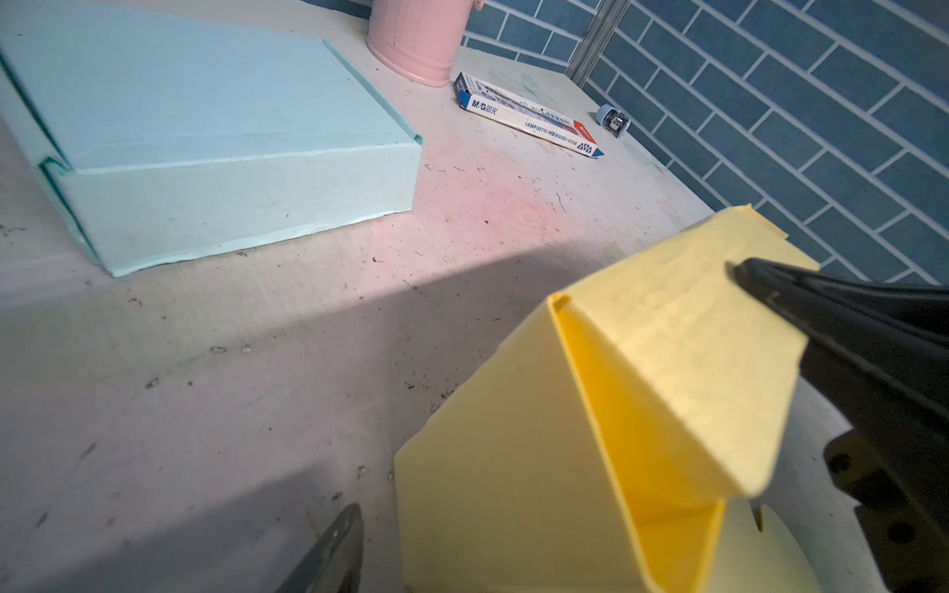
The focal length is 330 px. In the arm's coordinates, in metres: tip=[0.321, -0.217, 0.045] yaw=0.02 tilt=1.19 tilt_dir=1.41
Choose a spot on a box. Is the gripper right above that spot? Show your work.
Box: pixel (205, 139)
Where the gripper would land: (417, 540)
Offset right in the image: about -0.108 m
Offset up in the image: about 0.116 m
Image right, in the arm's axes = (cos(yaw), sin(yaw)) = (cos(0.02), sin(0.02)) = (1.000, 0.020)
Image up, in the arm's axes = (-sin(yaw), cos(yaw)) = (-0.020, 1.000)
Move = offset right * image right + offset up * image up = -0.108 * (1.000, 0.020) + 0.116 * (-0.020, 1.000) = (-0.110, 0.114) m
Goal = tip + move = (0.321, -0.217) + (-0.110, 0.114) = (0.211, -0.103) m
Distance to move = sqrt((-0.110)^2 + 0.114^2) = 0.158 m
Lined up (within 0.02 m)? 0.158 >= 0.02, so no
